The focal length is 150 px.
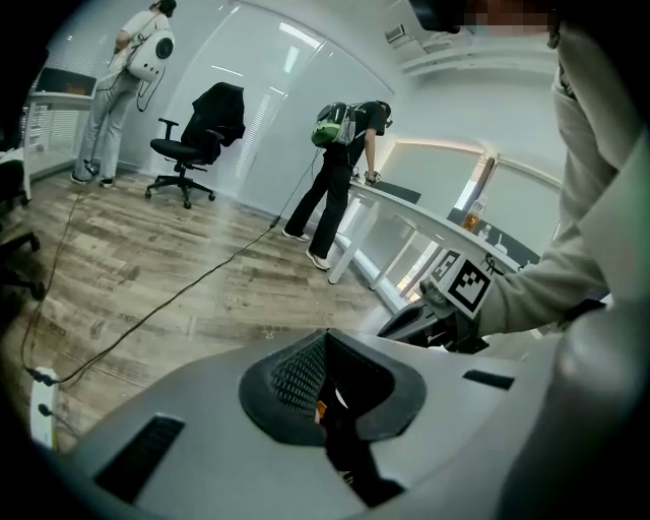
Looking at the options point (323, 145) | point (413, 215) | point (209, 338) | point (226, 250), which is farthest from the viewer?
point (323, 145)

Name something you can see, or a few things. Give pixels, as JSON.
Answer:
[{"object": "chair", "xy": [198, 133]}]

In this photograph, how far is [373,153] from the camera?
1.086 meters

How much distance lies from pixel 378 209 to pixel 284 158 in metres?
1.351

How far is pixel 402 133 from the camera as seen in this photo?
163.5 centimetres

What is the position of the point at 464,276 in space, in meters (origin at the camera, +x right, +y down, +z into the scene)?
(0.186, 0.026, 0.167)

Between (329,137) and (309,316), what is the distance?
50.40 inches

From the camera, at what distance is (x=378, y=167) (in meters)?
2.013

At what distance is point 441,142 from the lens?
1.231 metres

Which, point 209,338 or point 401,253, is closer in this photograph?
point 209,338

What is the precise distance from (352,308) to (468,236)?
2.709ft

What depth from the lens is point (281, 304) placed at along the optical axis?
77.3 cm

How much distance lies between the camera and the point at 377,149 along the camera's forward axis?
6.178 ft

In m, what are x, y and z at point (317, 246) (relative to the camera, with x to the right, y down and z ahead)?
(-0.085, -0.101, 1.332)

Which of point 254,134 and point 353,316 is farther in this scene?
point 254,134

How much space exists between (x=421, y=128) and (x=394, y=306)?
2.111 metres

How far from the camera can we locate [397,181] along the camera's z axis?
1.727 m

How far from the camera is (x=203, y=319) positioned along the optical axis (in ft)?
1.576
